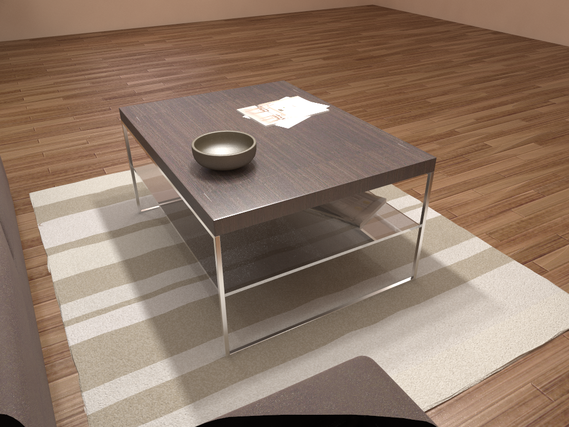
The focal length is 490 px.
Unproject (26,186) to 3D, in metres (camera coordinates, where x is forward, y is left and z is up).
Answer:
(2.77, 1.45, 0.15)

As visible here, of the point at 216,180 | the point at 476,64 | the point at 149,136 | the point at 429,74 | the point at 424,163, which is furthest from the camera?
the point at 476,64

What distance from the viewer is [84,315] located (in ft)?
6.13

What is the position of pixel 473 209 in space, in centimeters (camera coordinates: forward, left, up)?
(254, -97, 2)

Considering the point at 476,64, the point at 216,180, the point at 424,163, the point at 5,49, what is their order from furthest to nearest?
1. the point at 5,49
2. the point at 476,64
3. the point at 424,163
4. the point at 216,180

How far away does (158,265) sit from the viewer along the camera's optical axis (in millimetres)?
2132

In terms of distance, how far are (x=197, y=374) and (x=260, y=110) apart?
1.13 meters

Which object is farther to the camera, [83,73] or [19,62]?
[19,62]

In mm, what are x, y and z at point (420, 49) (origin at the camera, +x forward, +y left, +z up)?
(5575, -1537, 1858)

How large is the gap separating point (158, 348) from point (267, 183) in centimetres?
70

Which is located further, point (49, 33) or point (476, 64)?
point (49, 33)

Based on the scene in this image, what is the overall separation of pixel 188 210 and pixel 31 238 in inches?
34.3

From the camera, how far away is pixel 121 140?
3.33 meters

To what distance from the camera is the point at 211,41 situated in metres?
5.95

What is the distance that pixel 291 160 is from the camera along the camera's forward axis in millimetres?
1734

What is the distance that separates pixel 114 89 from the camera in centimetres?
431

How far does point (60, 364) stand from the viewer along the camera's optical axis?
167 cm

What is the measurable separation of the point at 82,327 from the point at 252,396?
72 cm

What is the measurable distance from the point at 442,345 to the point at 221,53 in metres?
4.51

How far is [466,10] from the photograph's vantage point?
6.76 metres

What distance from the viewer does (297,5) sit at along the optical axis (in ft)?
25.2

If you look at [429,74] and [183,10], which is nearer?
[429,74]

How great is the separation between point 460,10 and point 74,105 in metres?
5.41
